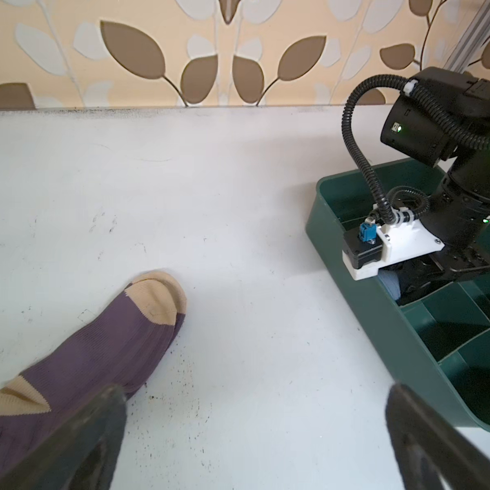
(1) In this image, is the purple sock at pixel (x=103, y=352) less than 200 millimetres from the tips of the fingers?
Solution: no
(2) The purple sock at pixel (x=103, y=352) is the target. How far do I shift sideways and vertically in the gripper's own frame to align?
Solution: 158 millimetres to the left, 133 millimetres down
